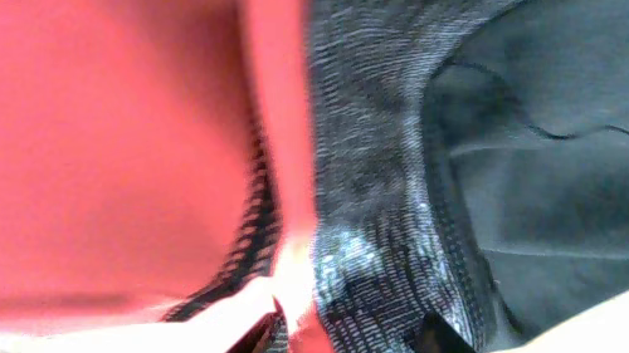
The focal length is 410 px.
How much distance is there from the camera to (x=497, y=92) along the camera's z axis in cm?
14.2

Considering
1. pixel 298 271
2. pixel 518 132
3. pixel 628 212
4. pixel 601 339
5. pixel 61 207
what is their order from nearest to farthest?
pixel 61 207 < pixel 298 271 < pixel 518 132 < pixel 628 212 < pixel 601 339

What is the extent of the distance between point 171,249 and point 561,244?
156 mm

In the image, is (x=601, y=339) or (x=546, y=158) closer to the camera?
(x=546, y=158)

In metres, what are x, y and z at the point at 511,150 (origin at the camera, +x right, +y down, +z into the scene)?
(0.076, -0.010, 0.153)

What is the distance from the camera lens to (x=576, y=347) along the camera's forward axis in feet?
0.693

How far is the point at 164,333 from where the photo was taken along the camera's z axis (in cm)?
11.8

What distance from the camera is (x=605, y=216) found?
0.170 meters

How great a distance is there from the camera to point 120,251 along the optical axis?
103 mm

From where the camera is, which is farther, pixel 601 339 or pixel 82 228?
pixel 601 339

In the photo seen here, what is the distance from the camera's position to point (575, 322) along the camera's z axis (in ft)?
0.646

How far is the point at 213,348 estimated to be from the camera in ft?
0.413

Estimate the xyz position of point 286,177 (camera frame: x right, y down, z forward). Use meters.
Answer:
(-0.008, 0.000, 0.116)

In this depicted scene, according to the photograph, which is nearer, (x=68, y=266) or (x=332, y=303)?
(x=68, y=266)

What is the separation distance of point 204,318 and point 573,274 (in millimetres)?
168

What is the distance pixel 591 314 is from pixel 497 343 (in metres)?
0.061

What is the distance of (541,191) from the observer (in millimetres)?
162

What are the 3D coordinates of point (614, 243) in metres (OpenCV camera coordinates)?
(0.137, 0.030, 0.174)

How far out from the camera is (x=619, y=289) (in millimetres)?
196

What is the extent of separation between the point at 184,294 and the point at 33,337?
0.120ft

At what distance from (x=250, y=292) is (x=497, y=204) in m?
0.102

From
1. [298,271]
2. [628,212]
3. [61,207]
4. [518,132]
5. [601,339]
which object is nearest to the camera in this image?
[61,207]

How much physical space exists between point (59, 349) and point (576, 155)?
0.624 ft
